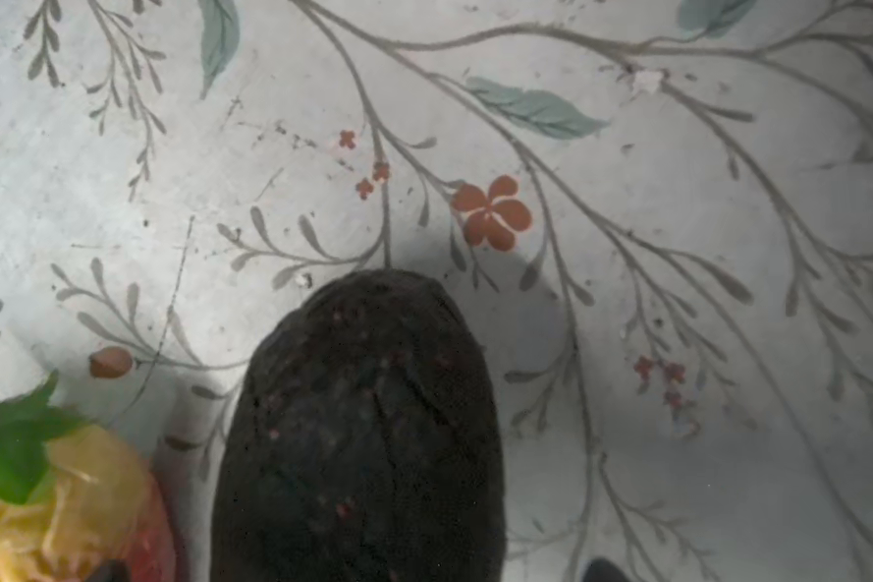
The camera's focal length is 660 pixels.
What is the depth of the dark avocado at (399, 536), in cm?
10.6
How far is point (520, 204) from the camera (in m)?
0.138
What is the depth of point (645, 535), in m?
0.137
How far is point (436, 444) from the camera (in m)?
0.099
